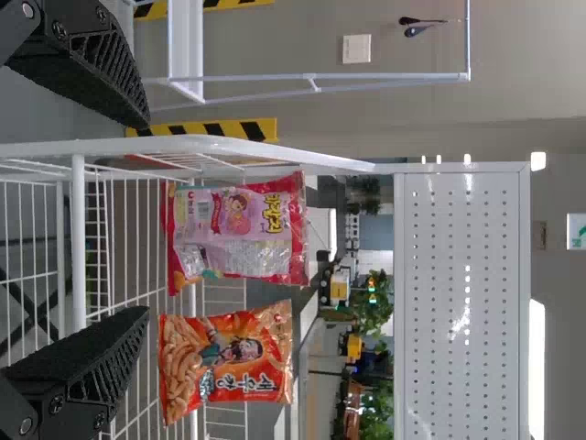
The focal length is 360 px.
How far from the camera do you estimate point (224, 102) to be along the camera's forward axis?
5.312 feet

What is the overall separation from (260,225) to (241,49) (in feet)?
4.506

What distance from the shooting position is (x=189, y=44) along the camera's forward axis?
1457 mm

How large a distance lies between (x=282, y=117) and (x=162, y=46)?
70.0 cm

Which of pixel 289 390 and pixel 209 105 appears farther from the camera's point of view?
pixel 209 105

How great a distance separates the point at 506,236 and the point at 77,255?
0.557 meters

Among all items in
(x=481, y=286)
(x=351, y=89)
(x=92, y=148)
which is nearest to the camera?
(x=92, y=148)

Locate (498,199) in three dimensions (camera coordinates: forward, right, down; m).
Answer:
(0.521, 0.301, -0.025)

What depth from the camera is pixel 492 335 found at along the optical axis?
526 mm

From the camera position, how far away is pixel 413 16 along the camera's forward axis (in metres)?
1.476

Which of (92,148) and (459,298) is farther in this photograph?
(459,298)

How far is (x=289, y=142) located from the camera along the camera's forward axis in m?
1.680

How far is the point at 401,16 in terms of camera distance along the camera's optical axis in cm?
148.5

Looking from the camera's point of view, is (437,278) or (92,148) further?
(437,278)

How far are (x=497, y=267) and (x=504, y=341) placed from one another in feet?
0.361

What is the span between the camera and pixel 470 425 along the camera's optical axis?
534 mm

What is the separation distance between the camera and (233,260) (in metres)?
0.530

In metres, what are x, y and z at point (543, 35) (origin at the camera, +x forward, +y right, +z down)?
(1.378, 0.972, -0.701)

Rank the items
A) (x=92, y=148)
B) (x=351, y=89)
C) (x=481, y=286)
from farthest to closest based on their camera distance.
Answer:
(x=351, y=89) → (x=481, y=286) → (x=92, y=148)

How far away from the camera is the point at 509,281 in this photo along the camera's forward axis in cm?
52.1

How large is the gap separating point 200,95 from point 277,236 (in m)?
1.222

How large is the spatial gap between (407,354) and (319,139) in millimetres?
1229

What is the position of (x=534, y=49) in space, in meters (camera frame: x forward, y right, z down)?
(1.384, 0.941, -0.651)
